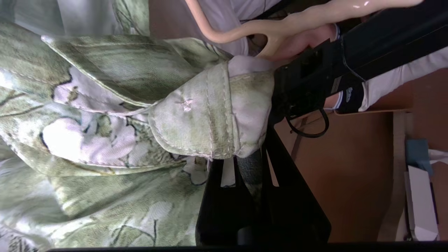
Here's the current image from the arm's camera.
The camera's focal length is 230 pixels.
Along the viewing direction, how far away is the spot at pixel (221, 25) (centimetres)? Around 49.4 centimetres.
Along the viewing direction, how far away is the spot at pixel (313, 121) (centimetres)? Around 130.4 centimetres.
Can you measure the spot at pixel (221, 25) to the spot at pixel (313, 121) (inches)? Around 38.9 inches.
